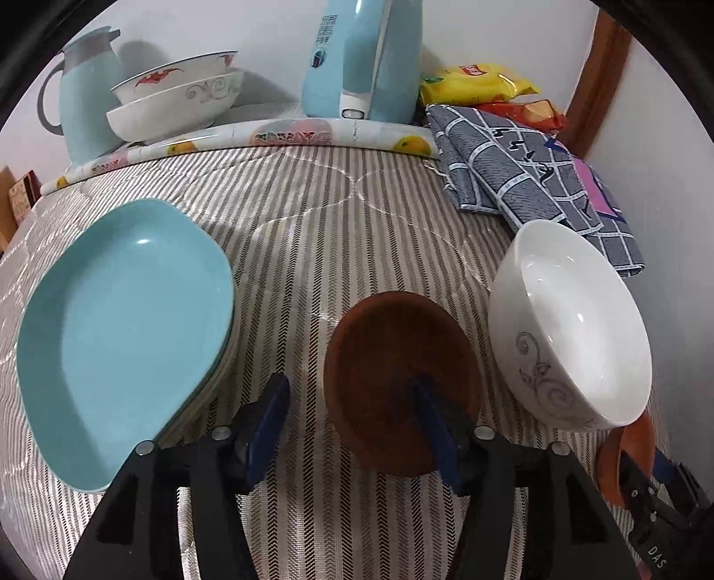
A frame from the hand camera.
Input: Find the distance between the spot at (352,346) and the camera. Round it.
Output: 4 in, roughly.
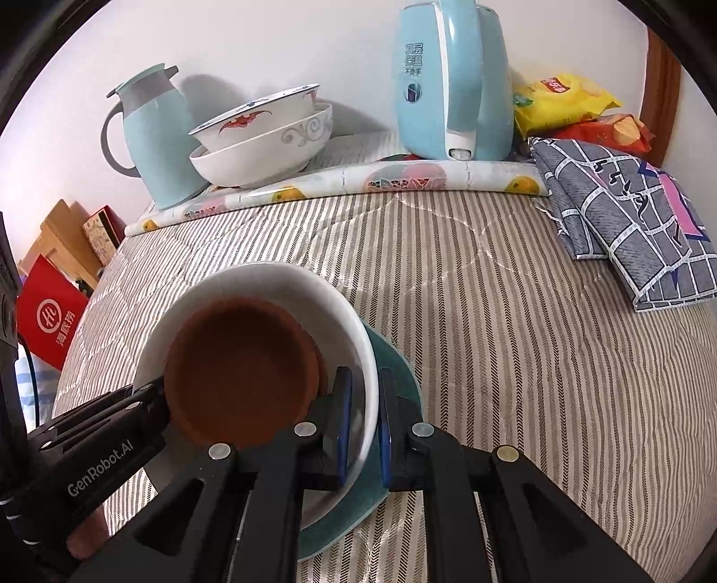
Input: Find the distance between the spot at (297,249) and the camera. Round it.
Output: 9 in, roughly.
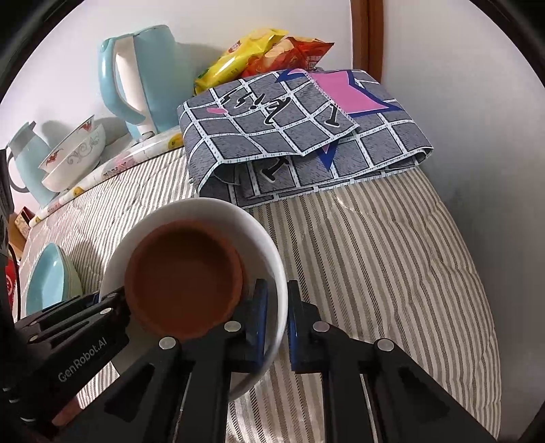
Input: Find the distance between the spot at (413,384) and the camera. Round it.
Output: 2 in, roughly.
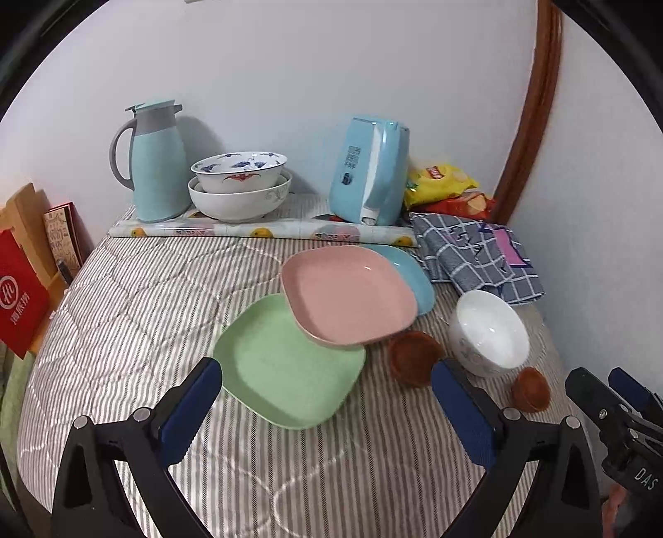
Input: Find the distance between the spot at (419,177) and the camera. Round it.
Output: 20 in, roughly.
